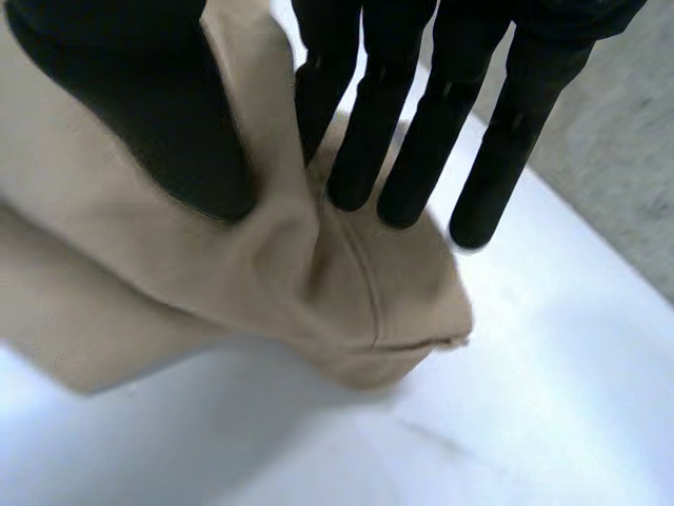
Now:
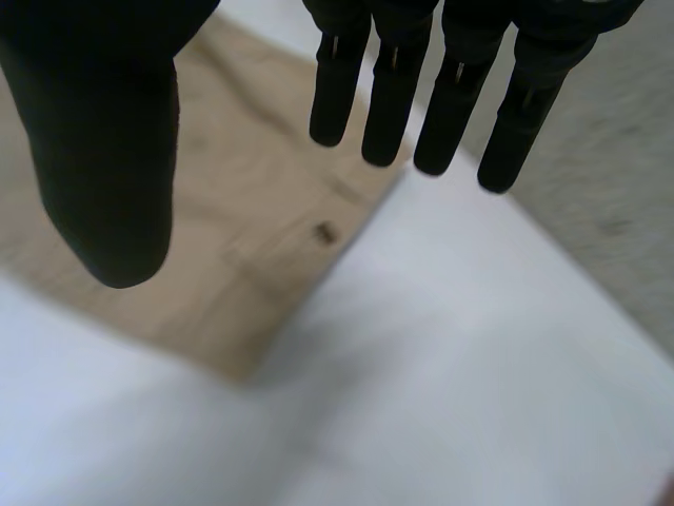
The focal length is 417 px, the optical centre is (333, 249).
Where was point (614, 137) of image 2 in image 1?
[659, 119]
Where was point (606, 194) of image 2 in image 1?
[648, 178]
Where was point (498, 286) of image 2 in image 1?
[554, 268]
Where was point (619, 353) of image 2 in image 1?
[673, 338]
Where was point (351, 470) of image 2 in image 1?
[461, 454]
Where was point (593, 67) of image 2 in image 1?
[638, 47]
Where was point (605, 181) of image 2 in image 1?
[647, 165]
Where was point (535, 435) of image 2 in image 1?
[621, 419]
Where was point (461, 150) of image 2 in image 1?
hidden
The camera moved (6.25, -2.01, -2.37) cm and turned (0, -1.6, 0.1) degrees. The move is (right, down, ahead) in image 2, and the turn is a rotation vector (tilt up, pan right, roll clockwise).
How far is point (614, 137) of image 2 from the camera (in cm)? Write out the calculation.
In image 1: (659, 119)
Lens distortion: small
With the camera's turn undone = (659, 119) rotated by (0, 1.6, -0.1) degrees = (678, 115)
Parallax in x = 678 - 614 = 64 px
Pixels from centre = 678 - 333 = 345 px
Depth = (focal length · move right - pixels from centre · move ahead) / parallax = (417 · 6.25 - 345 · (-2.37)) / 64 = (2606.25 - (-817.65)) / 64 = 3423.9 / 64 = 53.5 cm
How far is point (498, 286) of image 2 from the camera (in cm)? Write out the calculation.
In image 1: (554, 268)
Lens distortion: small
With the camera's turn undone = (554, 268) rotated by (0, 1.6, -0.1) degrees = (569, 268)
Parallax in x = 569 - 498 = 71 px
Pixels from centre = 569 - 333 = 236 px
Depth = (focal length · move right - pixels from centre · move ahead) / parallax = (417 · 6.25 - 236 · (-2.37)) / 71 = (2606.25 - (-559.32)) / 71 = 3165.57 / 71 = 44.6 cm
